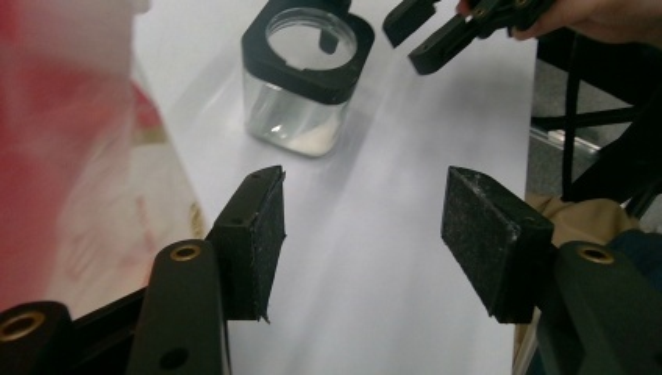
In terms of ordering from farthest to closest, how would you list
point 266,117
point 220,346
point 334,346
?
point 266,117 → point 334,346 → point 220,346

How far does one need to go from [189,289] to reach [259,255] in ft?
0.068

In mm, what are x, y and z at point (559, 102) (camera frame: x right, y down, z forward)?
(953, -349, 1387)

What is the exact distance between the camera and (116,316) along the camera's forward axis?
0.066m

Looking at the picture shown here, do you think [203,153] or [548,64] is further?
[548,64]

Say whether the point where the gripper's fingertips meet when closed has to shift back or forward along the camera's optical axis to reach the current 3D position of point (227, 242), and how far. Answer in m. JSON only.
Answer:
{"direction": "back", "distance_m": 0.039}

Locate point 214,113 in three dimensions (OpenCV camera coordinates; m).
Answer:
(-0.090, -0.058, 0.266)

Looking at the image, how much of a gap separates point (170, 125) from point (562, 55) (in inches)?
56.62

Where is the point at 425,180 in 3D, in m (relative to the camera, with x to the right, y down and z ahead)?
(0.078, -0.005, 0.276)

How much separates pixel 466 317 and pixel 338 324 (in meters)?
0.090

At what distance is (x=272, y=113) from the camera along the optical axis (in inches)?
8.93

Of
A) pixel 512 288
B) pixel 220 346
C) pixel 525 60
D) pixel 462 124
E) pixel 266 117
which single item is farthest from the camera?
pixel 525 60

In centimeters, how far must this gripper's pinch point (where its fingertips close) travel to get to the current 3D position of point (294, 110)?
12.2

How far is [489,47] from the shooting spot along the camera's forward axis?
373 mm

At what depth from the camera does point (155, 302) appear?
5.7cm

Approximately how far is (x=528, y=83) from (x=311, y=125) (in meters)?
0.272

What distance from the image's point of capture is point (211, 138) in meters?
0.256

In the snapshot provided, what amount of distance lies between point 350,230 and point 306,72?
0.112 m

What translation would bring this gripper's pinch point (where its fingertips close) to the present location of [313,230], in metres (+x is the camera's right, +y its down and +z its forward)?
(-0.022, 0.024, 0.125)

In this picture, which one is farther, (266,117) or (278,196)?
(266,117)

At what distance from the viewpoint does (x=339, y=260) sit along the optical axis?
0.759 feet

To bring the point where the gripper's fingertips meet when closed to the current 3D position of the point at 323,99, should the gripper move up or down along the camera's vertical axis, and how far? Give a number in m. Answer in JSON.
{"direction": "up", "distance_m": 0.059}

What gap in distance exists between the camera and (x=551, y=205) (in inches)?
14.16

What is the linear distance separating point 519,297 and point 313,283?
15.8 cm

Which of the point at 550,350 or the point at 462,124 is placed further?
the point at 462,124

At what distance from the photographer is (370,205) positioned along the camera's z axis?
0.255m

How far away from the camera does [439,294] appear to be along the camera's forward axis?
0.769 ft
